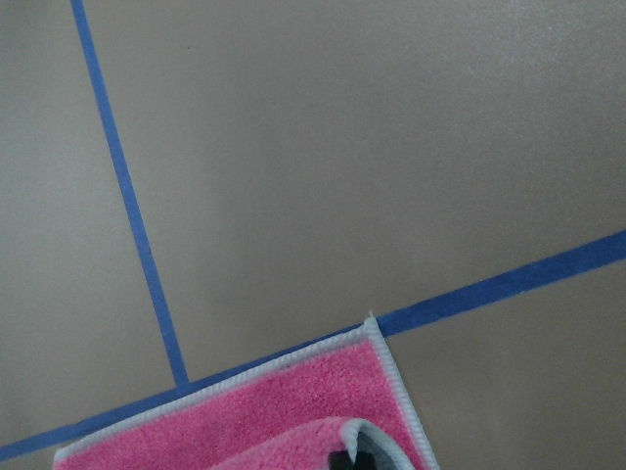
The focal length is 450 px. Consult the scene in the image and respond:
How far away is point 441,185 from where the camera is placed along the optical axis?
20.3cm

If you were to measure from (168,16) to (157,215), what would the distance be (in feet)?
0.41

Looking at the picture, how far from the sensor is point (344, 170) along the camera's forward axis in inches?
8.80

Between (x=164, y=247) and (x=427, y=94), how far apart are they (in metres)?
0.17

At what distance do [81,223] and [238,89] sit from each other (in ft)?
0.47

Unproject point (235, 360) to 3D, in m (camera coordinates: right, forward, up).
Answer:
(-0.042, 0.246, -0.069)

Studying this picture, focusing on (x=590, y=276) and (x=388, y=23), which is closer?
(x=590, y=276)

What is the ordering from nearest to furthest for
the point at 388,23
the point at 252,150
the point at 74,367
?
the point at 388,23
the point at 252,150
the point at 74,367

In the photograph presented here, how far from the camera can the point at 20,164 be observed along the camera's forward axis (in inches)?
13.22

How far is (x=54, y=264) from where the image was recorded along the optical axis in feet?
1.03

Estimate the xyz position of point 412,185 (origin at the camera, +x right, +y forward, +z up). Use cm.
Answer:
(4.6, 20.9, 2.2)

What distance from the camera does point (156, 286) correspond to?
0.893 feet

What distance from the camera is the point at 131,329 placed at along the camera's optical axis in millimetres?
279

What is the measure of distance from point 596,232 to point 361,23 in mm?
143

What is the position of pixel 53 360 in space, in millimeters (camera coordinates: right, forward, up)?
(-178, 309, -87)

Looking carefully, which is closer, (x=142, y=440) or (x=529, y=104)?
(x=529, y=104)

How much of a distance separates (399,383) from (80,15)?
31.8 cm

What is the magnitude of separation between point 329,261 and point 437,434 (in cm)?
9.2

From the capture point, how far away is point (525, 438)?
184mm

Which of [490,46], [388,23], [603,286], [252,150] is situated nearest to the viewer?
[603,286]

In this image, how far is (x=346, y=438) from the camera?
174mm

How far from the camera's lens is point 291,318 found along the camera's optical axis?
0.23 metres
